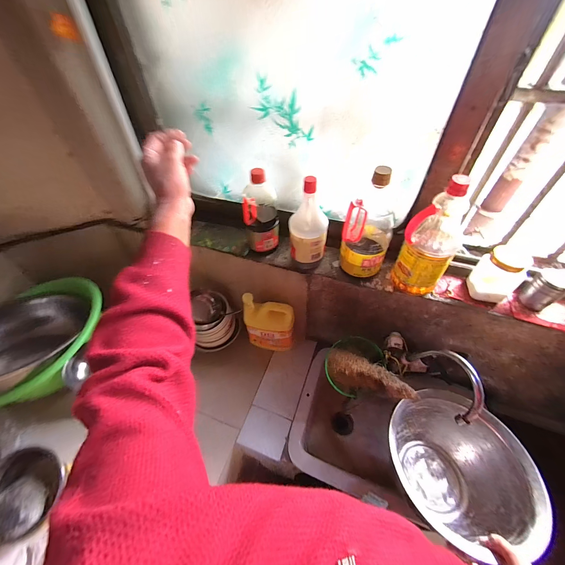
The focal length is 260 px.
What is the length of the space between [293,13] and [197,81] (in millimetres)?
236

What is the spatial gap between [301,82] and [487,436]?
34.01 inches

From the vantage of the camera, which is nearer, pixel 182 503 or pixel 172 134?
pixel 182 503

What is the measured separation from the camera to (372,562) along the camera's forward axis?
23.0 cm

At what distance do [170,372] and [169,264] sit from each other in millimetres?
141

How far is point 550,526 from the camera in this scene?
0.454m

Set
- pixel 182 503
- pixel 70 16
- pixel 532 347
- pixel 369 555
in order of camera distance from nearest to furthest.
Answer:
pixel 182 503
pixel 369 555
pixel 70 16
pixel 532 347

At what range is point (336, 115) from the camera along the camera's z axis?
49.5cm

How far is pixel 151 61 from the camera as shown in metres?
0.548

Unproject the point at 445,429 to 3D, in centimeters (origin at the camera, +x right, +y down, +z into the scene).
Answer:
(41.8, 37.7, 65.9)

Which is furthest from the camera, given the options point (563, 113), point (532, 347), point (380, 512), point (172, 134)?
point (563, 113)

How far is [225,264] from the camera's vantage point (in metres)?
0.748

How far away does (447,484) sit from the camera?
0.617 meters

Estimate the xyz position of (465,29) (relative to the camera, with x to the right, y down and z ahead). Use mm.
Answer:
(261, -361, 367)

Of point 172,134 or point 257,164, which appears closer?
point 172,134

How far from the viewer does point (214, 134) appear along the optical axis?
0.614m

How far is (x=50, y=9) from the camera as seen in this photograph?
0.445 m

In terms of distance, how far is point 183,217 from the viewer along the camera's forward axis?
0.381 meters

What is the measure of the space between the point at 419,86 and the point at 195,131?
47.7 centimetres

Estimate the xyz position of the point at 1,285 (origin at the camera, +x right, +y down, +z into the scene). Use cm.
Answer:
(-83.9, 0.9, 76.7)

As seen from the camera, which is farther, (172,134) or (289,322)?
(289,322)

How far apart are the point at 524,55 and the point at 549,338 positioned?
53.5 centimetres

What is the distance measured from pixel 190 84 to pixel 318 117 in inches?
11.33
